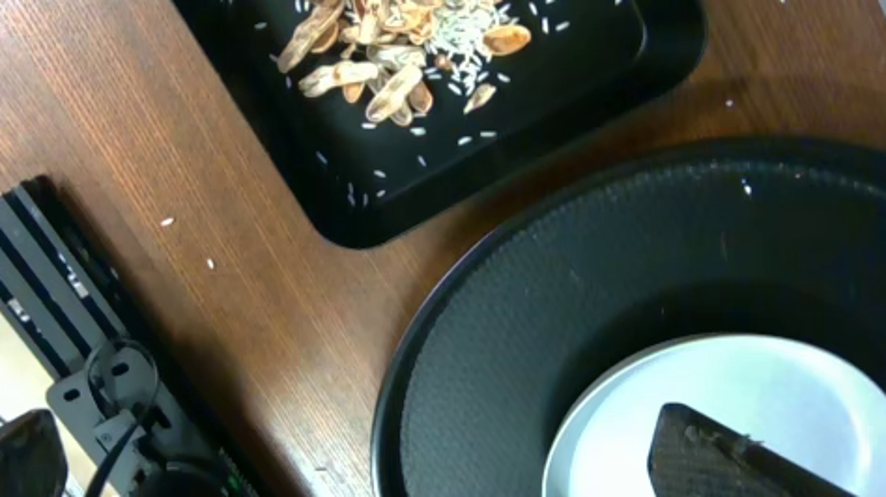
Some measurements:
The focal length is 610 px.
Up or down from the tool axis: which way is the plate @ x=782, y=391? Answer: Shift down.
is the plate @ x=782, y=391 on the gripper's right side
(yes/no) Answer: yes
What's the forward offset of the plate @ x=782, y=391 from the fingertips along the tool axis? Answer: That'd be 17.8 cm.
